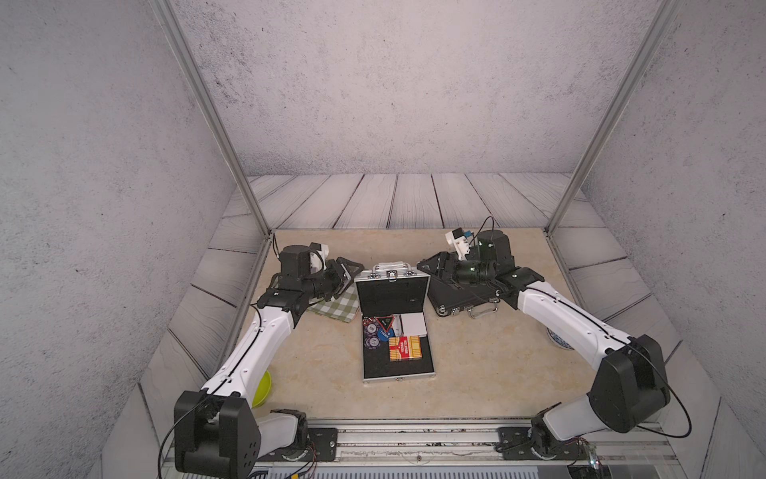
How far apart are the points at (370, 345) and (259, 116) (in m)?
0.770
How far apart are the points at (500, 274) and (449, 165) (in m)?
0.542
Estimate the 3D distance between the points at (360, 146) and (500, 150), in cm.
46.7
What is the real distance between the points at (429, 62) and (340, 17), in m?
0.248
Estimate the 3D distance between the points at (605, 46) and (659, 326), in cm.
73.8
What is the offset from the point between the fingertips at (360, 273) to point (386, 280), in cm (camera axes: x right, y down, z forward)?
7.0, 1.8, -1.1
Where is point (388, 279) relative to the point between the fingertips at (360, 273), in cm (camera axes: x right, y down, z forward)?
7.4, 1.5, -1.2
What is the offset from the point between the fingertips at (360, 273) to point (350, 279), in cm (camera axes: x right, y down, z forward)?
-1.4, 0.7, -9.2
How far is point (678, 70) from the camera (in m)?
0.706
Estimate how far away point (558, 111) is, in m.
0.907
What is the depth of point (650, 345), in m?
0.441
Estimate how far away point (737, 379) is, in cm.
59.7
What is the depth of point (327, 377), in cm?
86.2
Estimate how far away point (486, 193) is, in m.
1.147
